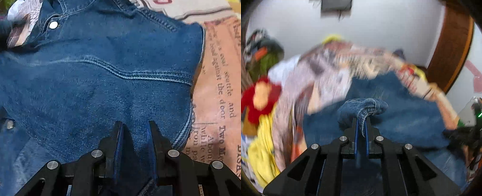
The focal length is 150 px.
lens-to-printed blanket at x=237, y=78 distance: 14cm.
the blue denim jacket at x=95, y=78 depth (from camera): 16cm.
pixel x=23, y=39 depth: 36cm.
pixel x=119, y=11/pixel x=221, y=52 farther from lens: Pixel x=119, y=11.
